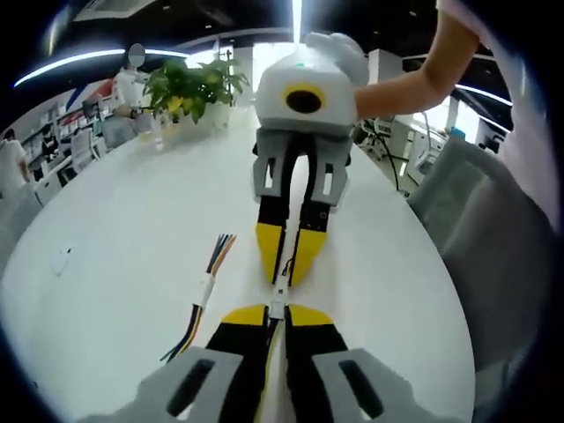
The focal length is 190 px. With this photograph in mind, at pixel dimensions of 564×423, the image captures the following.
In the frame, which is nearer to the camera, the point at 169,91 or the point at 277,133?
the point at 277,133

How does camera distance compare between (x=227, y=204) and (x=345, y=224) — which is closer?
(x=345, y=224)

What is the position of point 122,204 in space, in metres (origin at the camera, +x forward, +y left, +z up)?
(0.259, 0.298, 0.025)

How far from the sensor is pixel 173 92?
0.416 meters

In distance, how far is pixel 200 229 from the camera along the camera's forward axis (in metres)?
0.219

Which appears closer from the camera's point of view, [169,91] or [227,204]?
[227,204]

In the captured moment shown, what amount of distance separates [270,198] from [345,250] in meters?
0.110

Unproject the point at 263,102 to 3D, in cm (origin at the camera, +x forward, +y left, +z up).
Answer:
(11.0, 1.1, 7.9)

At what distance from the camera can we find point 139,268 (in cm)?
16.2

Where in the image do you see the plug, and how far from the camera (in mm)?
[277,308], 120 mm

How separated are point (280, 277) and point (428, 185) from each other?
30.2 centimetres

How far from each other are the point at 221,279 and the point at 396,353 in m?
0.176

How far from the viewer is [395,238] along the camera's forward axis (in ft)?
0.707

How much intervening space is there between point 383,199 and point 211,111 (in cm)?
57.0

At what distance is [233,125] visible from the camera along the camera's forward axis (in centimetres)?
73.4

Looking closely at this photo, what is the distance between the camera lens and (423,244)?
205 millimetres

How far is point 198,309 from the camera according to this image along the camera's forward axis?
13.4 cm

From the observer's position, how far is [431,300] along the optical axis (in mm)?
138
